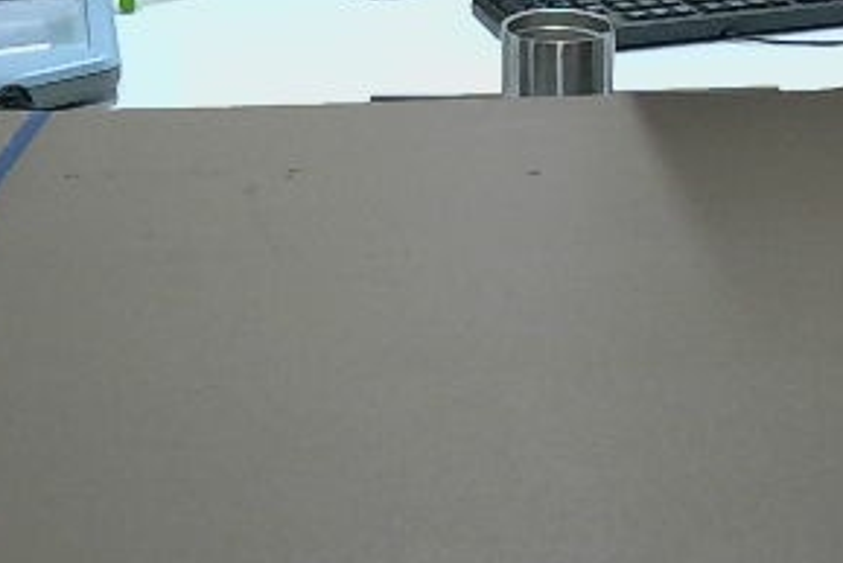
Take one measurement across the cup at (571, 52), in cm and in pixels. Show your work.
Real size ≈ 5.5 cm
Edges: (503, 52), (614, 52)
Size in the image = 614 - 503 = 111 px
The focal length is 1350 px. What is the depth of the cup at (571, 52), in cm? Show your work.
Distance = focal length × real size / size in the image = 1350 × 5.5 / 111 = 66.9 cm
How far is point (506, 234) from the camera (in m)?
0.502
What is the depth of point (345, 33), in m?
1.066
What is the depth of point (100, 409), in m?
0.401
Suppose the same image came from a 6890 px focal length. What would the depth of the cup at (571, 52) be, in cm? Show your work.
Distance = focal length × real size / size in the image = 6890 × 5.5 / 111 = 341.4 cm
